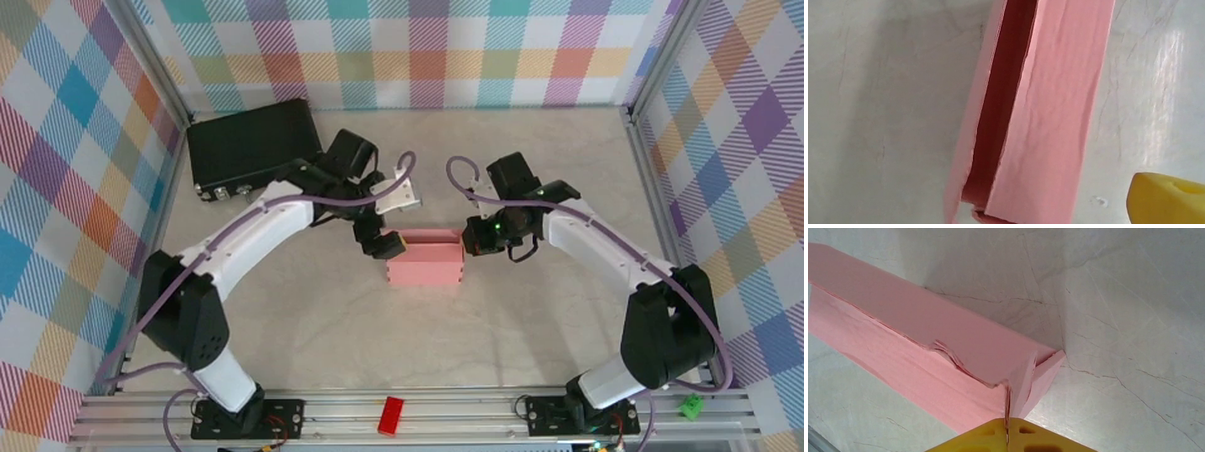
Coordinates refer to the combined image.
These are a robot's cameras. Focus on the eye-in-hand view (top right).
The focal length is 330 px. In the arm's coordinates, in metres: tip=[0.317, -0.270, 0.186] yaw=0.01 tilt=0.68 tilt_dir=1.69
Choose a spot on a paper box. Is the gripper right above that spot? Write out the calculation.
Paper box: at (1064, 77)
Going straight down, the gripper lands at: (978, 161)
Offset right in the picture ≈ 0.044 m
Offset up in the picture ≈ 0.044 m
Picture right, in the arm's axes = (cos(yaw), sin(yaw)) = (cos(0.01), sin(0.01)) = (1.000, 0.010)
Picture up, in the arm's axes = (-sin(yaw), cos(yaw)) = (-0.010, 1.000)
Move = offset right · picture right + offset up · picture up = 0.044 · (1.000, 0.010) + 0.044 · (-0.010, 1.000) = (0.044, 0.044) m
New position = tip + move = (0.317, -0.270) + (0.044, 0.044) = (0.361, -0.226) m
Length of the move = √(0.044² + 0.044²) = 0.062 m
Lined up (within 0.02 m)? 0.062 ≥ 0.02, so no
